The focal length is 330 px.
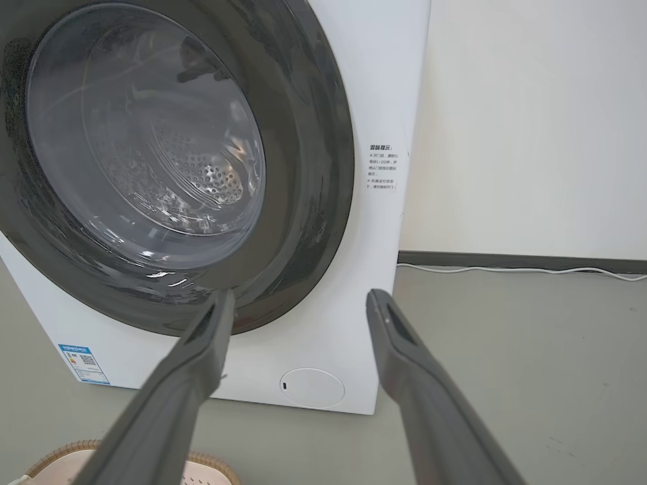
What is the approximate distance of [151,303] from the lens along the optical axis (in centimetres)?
42.4

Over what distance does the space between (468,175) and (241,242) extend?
617mm

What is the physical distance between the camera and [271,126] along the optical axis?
0.33m

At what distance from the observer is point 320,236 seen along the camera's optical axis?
0.37m

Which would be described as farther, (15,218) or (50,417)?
(50,417)

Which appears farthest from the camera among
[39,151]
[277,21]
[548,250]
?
[548,250]

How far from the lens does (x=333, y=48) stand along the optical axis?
31.3 centimetres

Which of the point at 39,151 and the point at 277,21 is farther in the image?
the point at 39,151

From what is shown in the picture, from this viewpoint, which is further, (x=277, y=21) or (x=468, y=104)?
(x=468, y=104)

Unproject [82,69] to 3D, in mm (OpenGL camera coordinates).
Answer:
(-256, 186, -343)

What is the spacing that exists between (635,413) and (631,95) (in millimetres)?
591

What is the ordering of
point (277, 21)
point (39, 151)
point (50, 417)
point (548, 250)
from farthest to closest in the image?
1. point (548, 250)
2. point (50, 417)
3. point (39, 151)
4. point (277, 21)

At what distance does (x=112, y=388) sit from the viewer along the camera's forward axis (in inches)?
23.80

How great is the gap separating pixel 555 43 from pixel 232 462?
925 millimetres

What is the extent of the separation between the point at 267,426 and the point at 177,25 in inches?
22.00

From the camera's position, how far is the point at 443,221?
0.87 metres

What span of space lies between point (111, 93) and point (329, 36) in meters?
0.24

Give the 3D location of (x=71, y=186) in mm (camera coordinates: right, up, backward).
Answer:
(-328, 73, -410)

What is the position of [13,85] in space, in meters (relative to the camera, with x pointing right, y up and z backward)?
(-0.337, 0.174, -0.340)

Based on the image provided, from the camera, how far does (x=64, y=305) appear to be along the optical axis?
491mm

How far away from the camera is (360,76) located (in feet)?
1.06

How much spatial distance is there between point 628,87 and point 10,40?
977mm

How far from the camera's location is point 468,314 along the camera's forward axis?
31.32 inches
